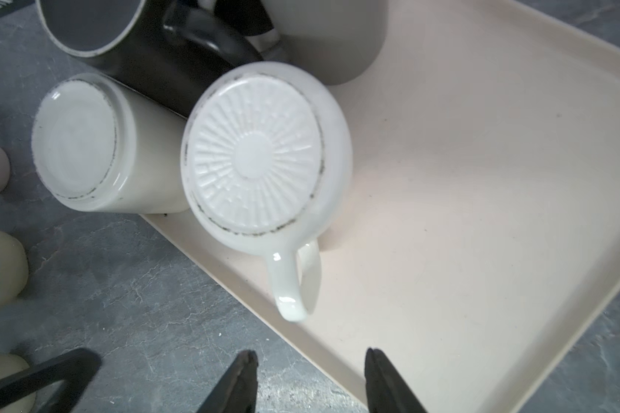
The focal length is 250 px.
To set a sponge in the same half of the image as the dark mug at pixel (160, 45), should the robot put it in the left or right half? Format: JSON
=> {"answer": "left"}
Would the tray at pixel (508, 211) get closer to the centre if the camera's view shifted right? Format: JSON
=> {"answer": "yes"}
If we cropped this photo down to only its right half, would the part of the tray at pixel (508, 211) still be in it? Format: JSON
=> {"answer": "yes"}
